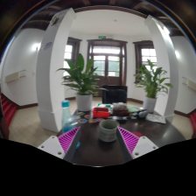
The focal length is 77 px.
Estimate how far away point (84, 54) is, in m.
3.216
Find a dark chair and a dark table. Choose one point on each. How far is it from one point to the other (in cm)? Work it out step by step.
Dark chair: at (113, 94), depth ≈ 124.3 cm
Dark table: at (92, 150), depth ≈ 28.8 cm
Difference across the image ≈ 40.8 cm
Depth difference = 124.3 - 28.8 = 95.5 cm
Distance = √(difference across the image² + depth difference²) = √(40.8² + 95.5²) = 103.9 cm
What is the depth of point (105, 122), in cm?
38.3
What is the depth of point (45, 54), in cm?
91.9
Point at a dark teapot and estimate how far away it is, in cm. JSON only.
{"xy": [121, 109], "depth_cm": 64.8}
